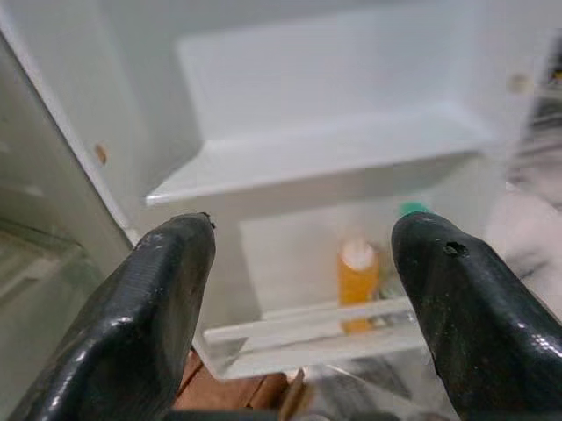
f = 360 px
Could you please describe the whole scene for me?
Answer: Two dark gripper fingers reach toward white shelves that look like the inside of an open refrigerator door. The upper shelf looks empty, while the lower one holds an orange bottle with a white cap, and something green shows partly behind the right finger. The view is rather blurry, with some brown and grey things below the shelves.
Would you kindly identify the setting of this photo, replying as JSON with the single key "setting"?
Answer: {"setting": "inside of an open refrigerator door"}
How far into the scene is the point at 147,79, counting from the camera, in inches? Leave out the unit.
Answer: 12.1
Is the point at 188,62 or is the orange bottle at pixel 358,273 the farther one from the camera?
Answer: orange bottle at pixel 358,273
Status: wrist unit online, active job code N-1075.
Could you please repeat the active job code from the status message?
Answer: The active job code is N-1075.
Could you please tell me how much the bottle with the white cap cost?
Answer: Sorry, the photo can't show that.
